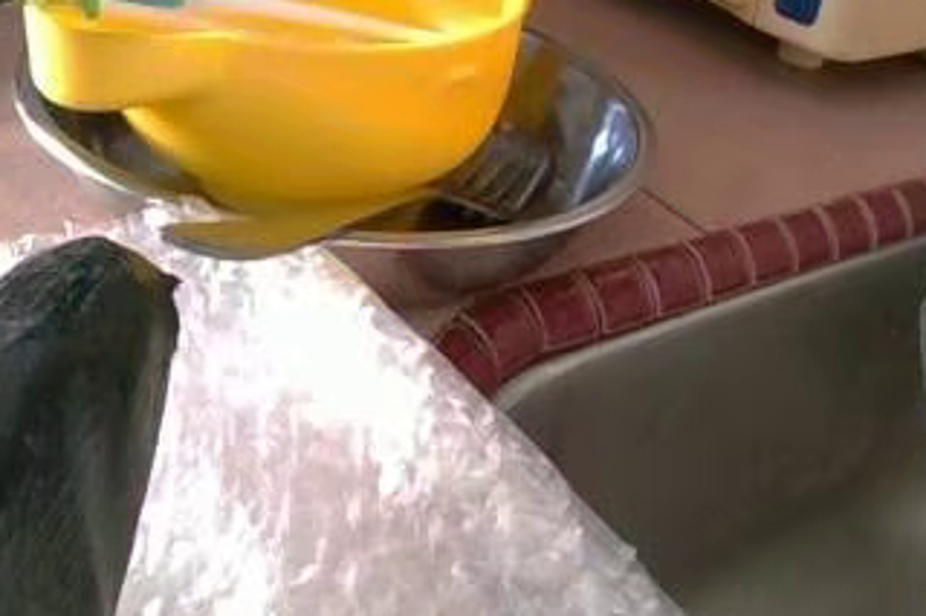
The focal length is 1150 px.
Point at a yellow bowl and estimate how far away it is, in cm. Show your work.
Position in the image: (296, 117)
Edge pixels: (30, 63), (513, 63)
Apparent span = 513 - 30 = 483 px
Real span ~ 10.8 cm
Depth = focal length * real span / apparent span = 1150 * 10.8 / 483 = 25.7 cm
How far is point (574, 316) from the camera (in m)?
0.288
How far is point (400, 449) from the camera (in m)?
0.180
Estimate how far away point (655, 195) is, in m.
0.347
